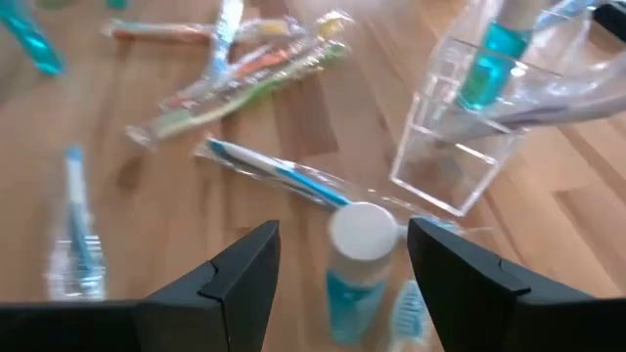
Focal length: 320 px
Prompt: Describe the small blue bottle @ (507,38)'s position with the gripper's fingertips as the reference point: three values x, y, z in inches, camera axes x right, y up, z forward.
Response: [4.3, 4.1, 3.5]

